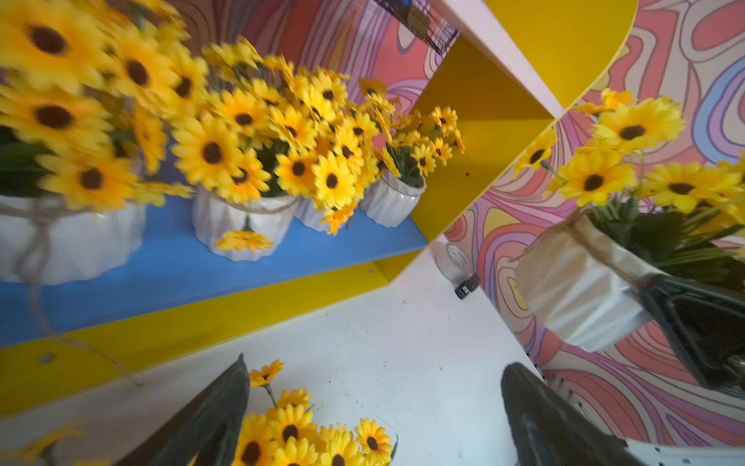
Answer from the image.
Relative to the white ribbed sunflower pot located at <389, 202>, the gripper is on the left.
Judged by distance to the camera, the white ribbed sunflower pot located at <389, 202> versus the blue board located at <172, 274> is farther.
From the camera's view, the blue board located at <172, 274> is located, with respect to the hand, on the left.
For the white ribbed sunflower pot located at <389, 202> versus the blue board located at <172, 274> in the camera frame, the vertical direction is up.
